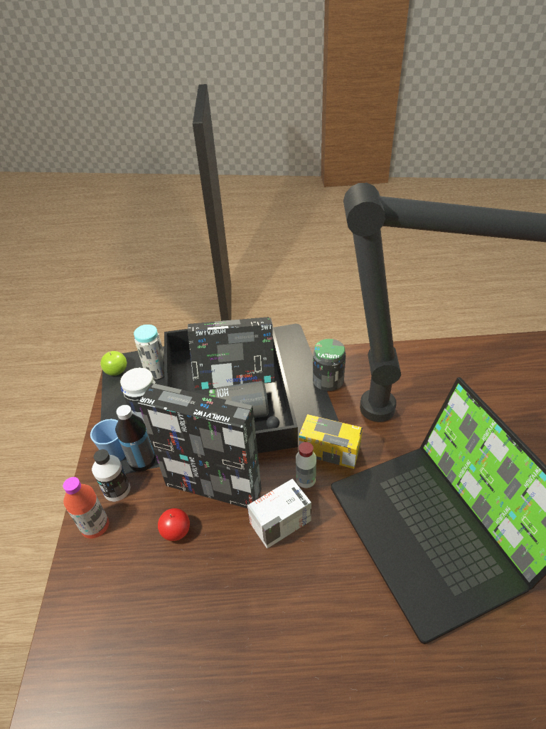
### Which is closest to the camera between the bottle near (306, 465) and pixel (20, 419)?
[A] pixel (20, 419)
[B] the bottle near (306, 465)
B

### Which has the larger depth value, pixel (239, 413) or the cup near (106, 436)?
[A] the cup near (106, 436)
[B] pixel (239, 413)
A

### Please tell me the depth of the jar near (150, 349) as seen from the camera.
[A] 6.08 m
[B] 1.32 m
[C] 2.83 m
B

